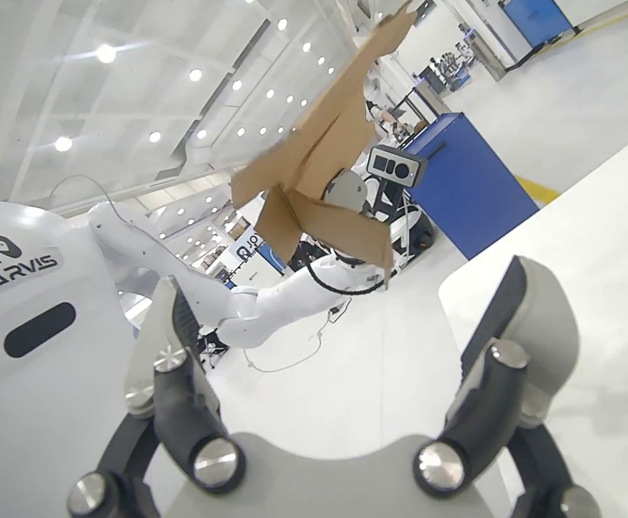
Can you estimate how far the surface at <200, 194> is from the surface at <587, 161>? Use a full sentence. The segment joining the surface at <587, 161> and the surface at <200, 194> has a length of 236.2 in.
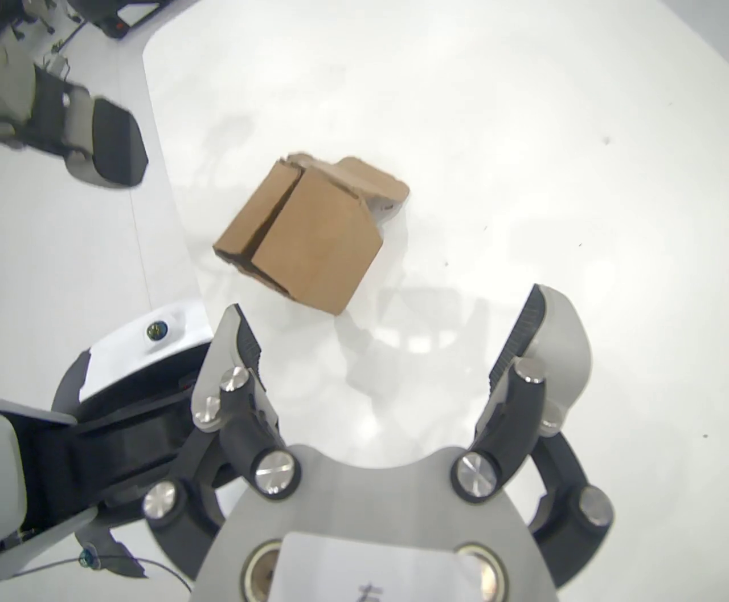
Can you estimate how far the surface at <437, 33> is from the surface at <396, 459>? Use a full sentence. The segment joining the surface at <396, 459> and the surface at <437, 33> has a length of 16.8 in.
